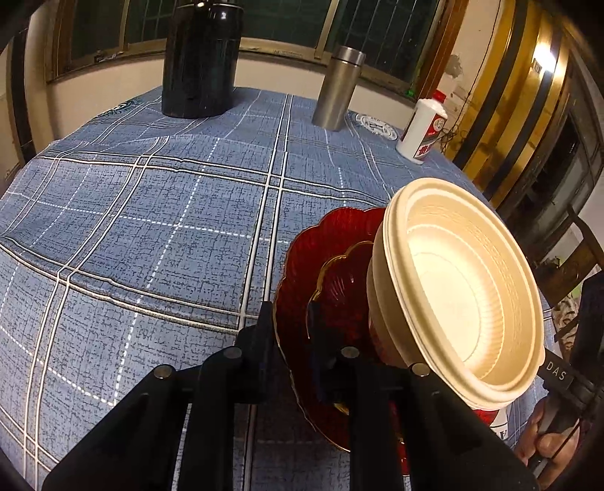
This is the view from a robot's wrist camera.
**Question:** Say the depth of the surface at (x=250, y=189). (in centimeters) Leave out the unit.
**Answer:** 23.1

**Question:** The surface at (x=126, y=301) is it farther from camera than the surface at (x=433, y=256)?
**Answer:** no

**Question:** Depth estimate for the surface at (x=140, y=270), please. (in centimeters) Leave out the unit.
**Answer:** 15.0

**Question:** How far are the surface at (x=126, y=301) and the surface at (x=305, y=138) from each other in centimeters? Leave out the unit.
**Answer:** 35.4

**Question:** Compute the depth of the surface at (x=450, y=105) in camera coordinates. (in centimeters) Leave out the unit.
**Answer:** 101.1

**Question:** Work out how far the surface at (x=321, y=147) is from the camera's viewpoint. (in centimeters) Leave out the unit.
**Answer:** 35.6

